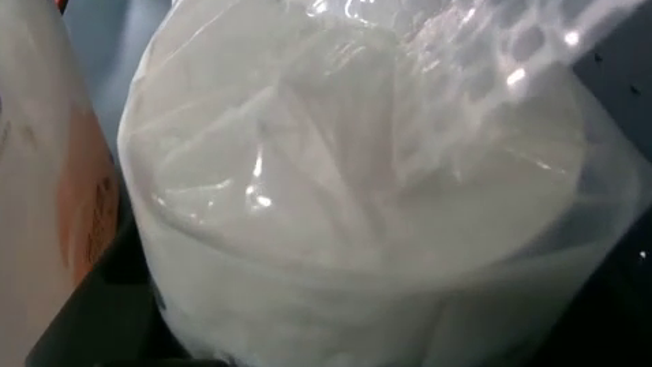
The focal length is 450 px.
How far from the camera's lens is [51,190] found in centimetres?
14.0

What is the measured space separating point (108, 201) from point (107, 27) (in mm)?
229

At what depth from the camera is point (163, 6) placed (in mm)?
407

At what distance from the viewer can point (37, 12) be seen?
5.41 inches

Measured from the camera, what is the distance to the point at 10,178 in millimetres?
117

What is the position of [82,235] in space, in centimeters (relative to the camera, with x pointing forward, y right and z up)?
(16.5, -9.3, -2.0)

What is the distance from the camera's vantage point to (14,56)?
0.121 m

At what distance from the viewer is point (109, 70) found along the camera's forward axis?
326mm

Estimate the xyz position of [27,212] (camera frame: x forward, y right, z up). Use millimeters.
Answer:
(127, -89, -9)

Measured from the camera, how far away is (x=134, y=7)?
0.395 metres

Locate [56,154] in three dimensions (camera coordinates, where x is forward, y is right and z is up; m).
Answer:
(0.145, -0.092, 0.010)

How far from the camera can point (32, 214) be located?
12.8cm

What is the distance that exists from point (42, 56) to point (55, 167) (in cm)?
3.7

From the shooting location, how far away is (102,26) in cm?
36.4
